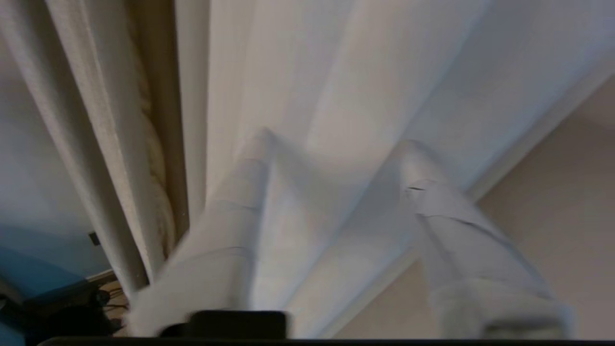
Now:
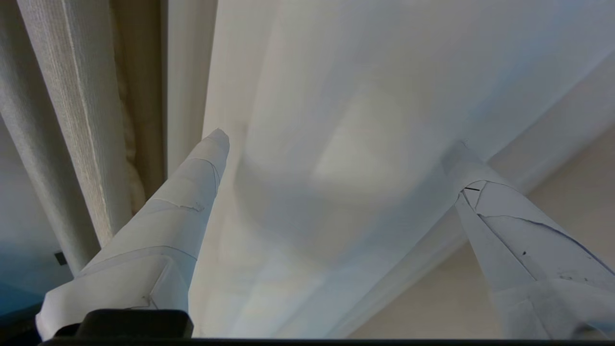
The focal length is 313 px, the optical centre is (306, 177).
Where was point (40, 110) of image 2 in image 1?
[61, 74]
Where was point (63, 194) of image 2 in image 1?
[88, 164]
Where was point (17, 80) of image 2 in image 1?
[36, 40]
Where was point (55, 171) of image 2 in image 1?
[79, 140]
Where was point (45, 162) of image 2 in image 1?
[69, 130]
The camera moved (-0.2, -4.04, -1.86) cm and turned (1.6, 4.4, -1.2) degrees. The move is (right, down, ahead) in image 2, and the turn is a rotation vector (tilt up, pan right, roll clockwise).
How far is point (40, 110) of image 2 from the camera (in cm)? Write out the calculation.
In image 1: (61, 74)
Lens distortion: small
Without the rotation = (61, 74) rotated by (-1.6, -4.4, 1.2) degrees = (25, 71)
Disparity in y = 71 - 110 = -39 px
Pixels from centre = 71 - 177 = -106 px
Depth = (focal length · move down - pixels from centre · move ahead) / disparity = (313 · (-4.04) - (-106) · (-1.86)) / (-39) = (-1264.52 - 197.16) / (-39) = -1461.68 / (-39) = 37.5 cm
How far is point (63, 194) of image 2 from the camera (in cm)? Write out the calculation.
In image 1: (88, 164)
Lens distortion: small
Without the rotation = (88, 164) rotated by (-1.6, -4.4, 1.2) degrees = (51, 167)
Disparity in y = 167 - 194 = -27 px
Pixels from centre = 167 - 177 = -10 px
Depth = (focal length · move down - pixels from centre · move ahead) / disparity = (313 · (-4.04) - (-10) · (-1.86)) / (-27) = (-1264.52 - 18.6) / (-27) = -1283.12 / (-27) = 47.5 cm
